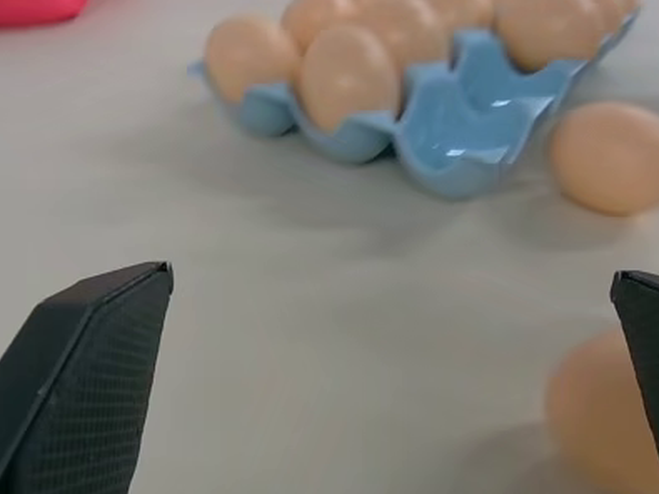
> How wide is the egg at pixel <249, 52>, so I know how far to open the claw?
3.7 centimeters
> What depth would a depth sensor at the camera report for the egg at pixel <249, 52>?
26.2 centimeters
